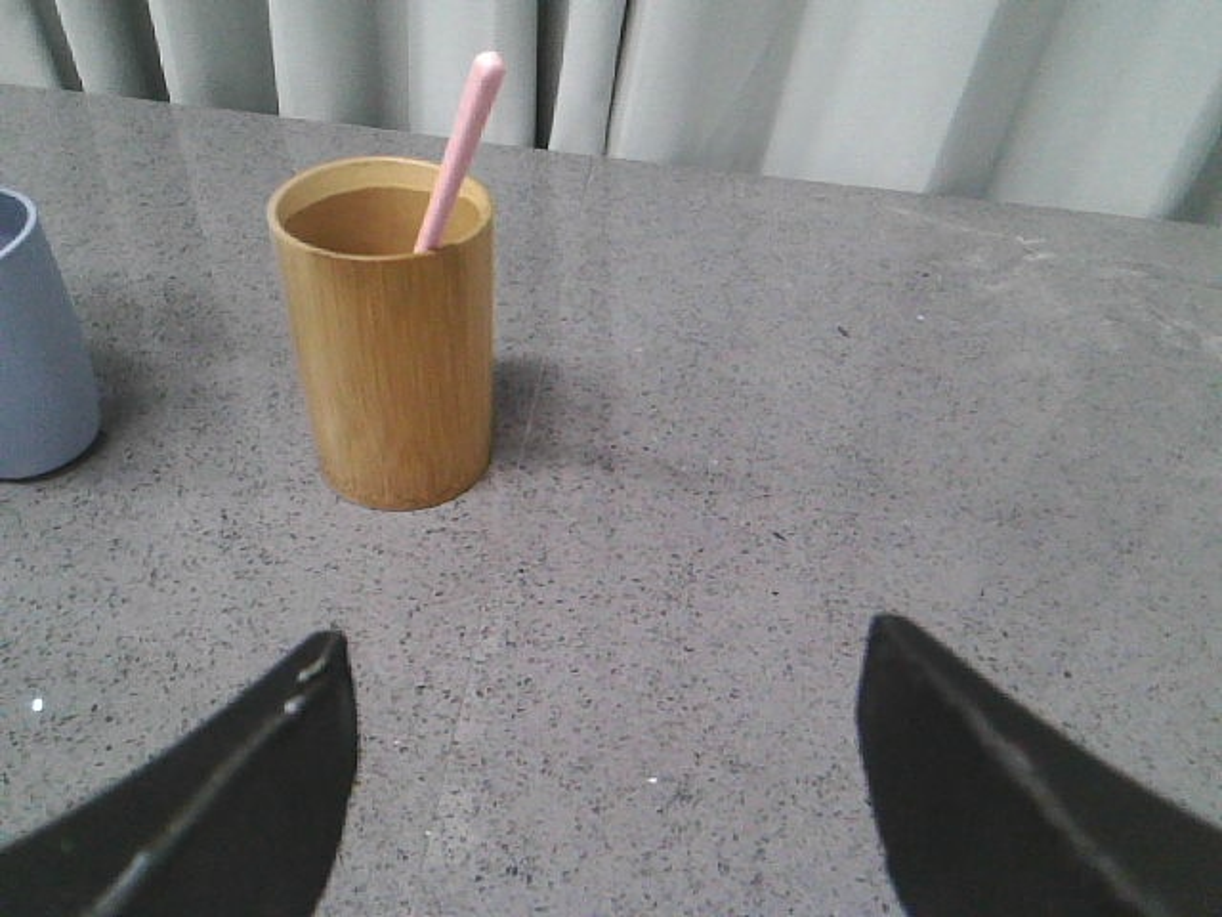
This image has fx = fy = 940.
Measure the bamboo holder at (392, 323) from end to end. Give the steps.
Physical size ≈ 14.5 cm
Edge pixels: (379, 157), (379, 507)
Size in pixels = 507 - 157 = 350 px
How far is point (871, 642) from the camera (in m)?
0.109
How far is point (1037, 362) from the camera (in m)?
0.538
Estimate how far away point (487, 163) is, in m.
0.666
